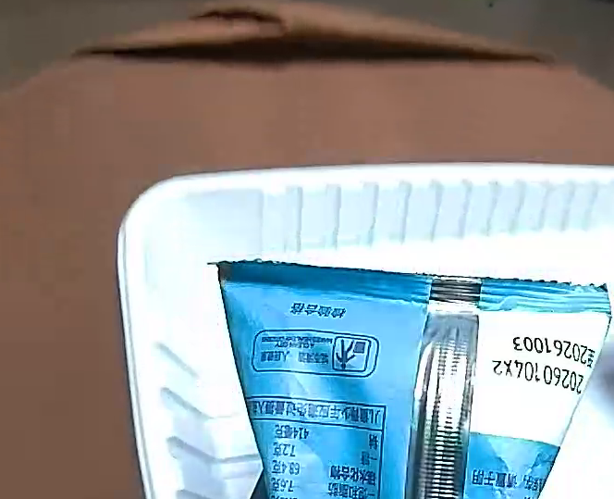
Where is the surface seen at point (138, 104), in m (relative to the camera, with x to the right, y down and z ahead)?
(-0.096, -0.083, 0.306)

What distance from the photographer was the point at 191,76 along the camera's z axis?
1.065 ft

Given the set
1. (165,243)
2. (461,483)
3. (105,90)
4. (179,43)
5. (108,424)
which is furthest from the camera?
(179,43)

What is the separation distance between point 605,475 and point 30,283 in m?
0.264

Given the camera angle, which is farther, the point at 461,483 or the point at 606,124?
the point at 606,124

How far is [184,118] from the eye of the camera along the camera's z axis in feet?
0.994

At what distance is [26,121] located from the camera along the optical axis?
289 millimetres

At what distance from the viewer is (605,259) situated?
284mm

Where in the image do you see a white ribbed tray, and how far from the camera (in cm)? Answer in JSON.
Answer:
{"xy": [411, 198], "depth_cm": 26.7}

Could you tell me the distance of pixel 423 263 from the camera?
0.271m

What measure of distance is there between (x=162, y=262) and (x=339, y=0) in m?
1.284

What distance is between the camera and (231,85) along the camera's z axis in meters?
0.325

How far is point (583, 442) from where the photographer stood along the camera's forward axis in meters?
0.215

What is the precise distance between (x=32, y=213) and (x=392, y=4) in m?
1.324

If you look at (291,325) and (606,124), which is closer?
(291,325)

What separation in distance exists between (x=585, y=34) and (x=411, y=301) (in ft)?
5.904

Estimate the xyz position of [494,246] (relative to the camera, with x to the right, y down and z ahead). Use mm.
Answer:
(95, -3, 281)

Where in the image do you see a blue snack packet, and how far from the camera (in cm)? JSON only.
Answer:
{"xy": [411, 439], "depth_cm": 8.2}

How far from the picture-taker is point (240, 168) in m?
0.285
